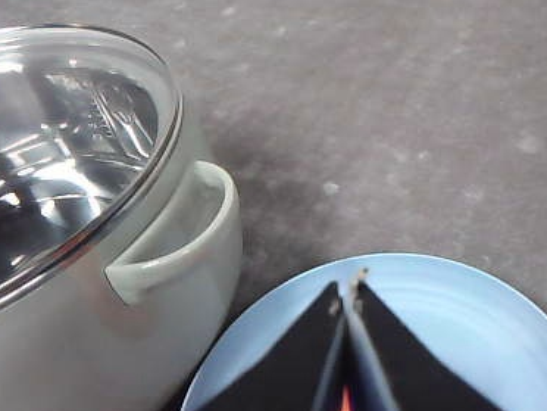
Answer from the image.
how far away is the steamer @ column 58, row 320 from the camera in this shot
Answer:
28.7 cm
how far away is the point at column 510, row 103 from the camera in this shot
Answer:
48.9 cm
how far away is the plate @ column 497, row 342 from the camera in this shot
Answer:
34.6 cm
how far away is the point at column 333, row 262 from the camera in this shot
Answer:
42.1 cm
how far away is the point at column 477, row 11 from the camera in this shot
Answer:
59.2 cm
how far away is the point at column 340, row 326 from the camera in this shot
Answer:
11.0 cm
